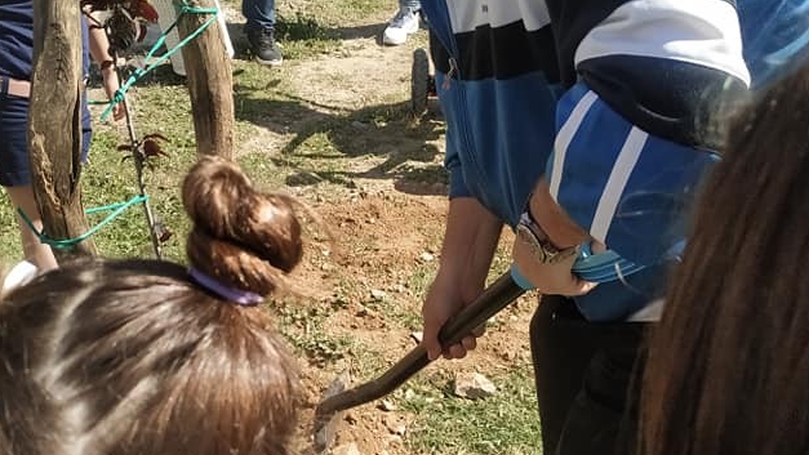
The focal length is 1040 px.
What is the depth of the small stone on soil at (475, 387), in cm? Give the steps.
Edges: (453, 389), (495, 387)
Physical size: about 13.6 cm
Size in the image = sqrt((495 - 453)^2 + (389 - 387)^2) = 42 px
Depth = focal length * physical size / size in the image = 1040 * 13.6 / 42 = 336.8 cm
